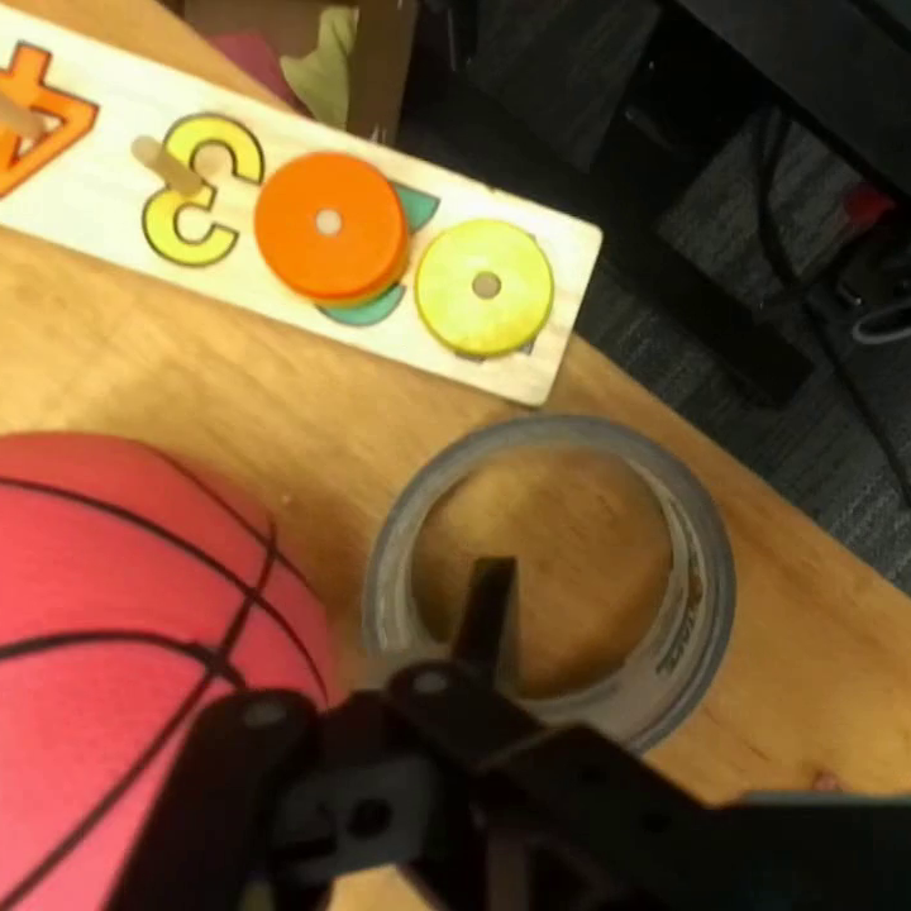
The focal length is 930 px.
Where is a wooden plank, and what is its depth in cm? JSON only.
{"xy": [75, 194], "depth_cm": 24.3}
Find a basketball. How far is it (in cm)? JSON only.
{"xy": [41, 590], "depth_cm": 15.8}
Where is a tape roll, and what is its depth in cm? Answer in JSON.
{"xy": [637, 704], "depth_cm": 24.3}
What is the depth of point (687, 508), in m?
0.228
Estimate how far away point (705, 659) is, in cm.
23.0
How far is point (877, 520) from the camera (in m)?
1.210
